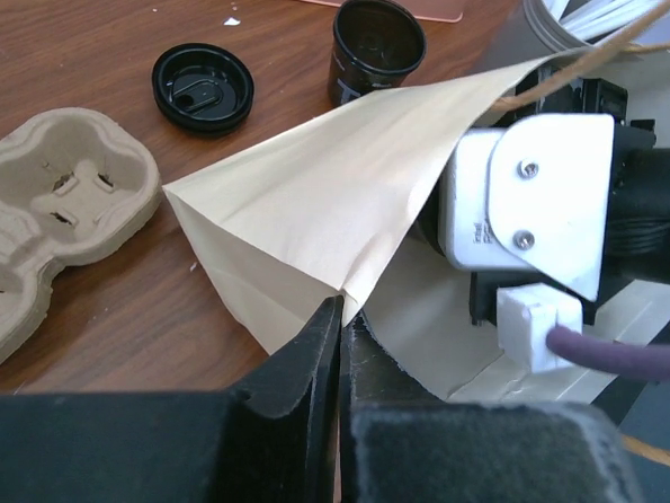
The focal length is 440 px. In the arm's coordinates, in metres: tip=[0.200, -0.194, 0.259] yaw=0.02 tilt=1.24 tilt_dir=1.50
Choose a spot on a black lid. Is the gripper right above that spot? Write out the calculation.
Black lid: at (204, 88)
Spot straight below the gripper: (280, 372)
Error right in the image ≈ -0.093 m
Error up in the image ≈ 0.255 m
Image right, in the arm's axes = (cos(yaw), sin(yaw)) = (cos(0.02), sin(0.02)) = (1.000, 0.020)
Image up, in the arm's axes = (-sin(yaw), cos(yaw)) = (-0.020, 1.000)
Move = error right × image right + error up × image up = -0.093 × (1.000, 0.020) + 0.255 × (-0.020, 1.000) = (-0.098, 0.253) m
New position = tip + move = (0.200, -0.194) + (-0.098, 0.253) = (0.102, 0.059) m
Distance to move = √((-0.098)² + 0.253²) = 0.271 m
Lined up (within 0.02 m)? 0.271 ≥ 0.02, so no
